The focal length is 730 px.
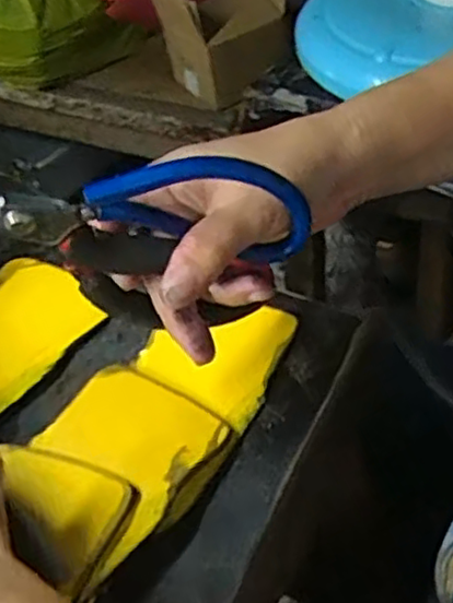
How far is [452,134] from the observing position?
347mm

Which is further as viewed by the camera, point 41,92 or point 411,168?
point 41,92

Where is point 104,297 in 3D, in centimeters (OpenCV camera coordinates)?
(-5.4, -0.2, 33.3)

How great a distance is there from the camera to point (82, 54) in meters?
1.09

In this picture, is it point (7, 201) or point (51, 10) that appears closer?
point (7, 201)

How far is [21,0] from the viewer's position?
38.79 inches

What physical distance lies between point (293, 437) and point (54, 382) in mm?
138

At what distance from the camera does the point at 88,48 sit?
1092mm

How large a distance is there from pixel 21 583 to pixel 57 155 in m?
1.12

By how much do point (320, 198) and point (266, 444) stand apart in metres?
0.13

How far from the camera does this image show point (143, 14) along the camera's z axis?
109.6 cm

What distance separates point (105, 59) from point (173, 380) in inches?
34.08

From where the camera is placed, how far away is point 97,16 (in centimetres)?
104.0

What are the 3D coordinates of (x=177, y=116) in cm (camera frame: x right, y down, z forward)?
(-7.2, -27.5, 105.9)

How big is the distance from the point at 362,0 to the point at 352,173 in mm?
474

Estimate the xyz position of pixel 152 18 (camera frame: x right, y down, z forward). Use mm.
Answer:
(-118, -448, 1114)

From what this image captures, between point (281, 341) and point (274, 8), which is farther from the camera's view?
point (274, 8)

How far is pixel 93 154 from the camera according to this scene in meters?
1.29

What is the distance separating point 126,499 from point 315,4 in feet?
1.89

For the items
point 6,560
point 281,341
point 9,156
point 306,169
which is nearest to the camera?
point 6,560

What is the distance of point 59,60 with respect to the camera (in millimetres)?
1082

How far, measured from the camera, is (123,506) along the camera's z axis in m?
0.34

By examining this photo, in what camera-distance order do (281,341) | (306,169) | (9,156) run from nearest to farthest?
(306,169) < (281,341) < (9,156)
